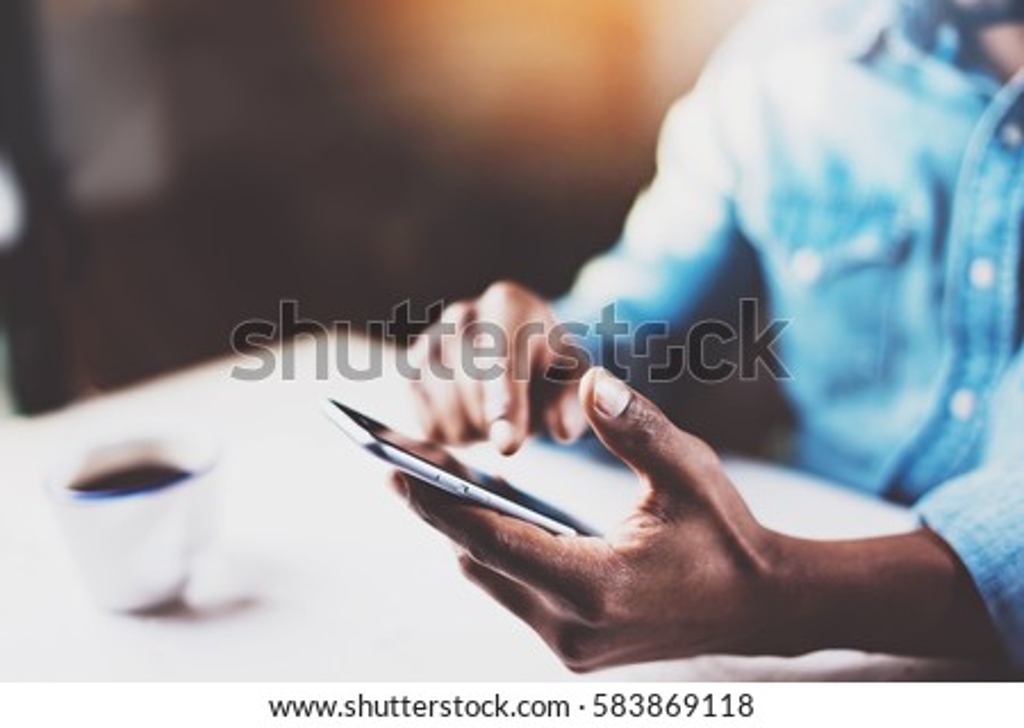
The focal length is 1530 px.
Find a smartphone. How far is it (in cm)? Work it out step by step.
Position in the image: (449, 472)
Edges: (324, 410), (590, 535)
Size in the image = √((590 - 324)² + (535 - 410)²) = 294 px
Physical size ≈ 13.9 cm
Depth = focal length × physical size / size in the image = 1530 × 13.9 / 294 = 72.3 cm
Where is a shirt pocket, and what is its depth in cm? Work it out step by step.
Position in the image: (838, 285)
Edges: (829, 201), (847, 390)
Size in the image = √((847 - 829)² + (390 - 201)²) = 190 px
Physical size ≈ 11.8 cm
Depth = focal length × physical size / size in the image = 1530 × 11.8 / 190 = 95.0 cm
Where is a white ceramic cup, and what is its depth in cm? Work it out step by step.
Position in the image: (139, 517)
Edges: (112, 608), (164, 433)
Size in the image = √((164 - 112)² + (608 - 433)²) = 183 px
Physical size ≈ 9.1 cm
Depth = focal length × physical size / size in the image = 1530 × 9.1 / 183 = 76.1 cm
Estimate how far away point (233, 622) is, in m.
0.77
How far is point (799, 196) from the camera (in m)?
0.96
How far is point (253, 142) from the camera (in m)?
1.06
